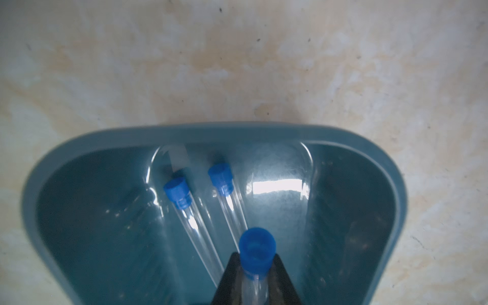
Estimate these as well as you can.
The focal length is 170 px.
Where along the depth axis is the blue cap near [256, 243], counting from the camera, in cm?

7.6 centimeters.

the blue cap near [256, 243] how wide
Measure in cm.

1.6 centimeters.

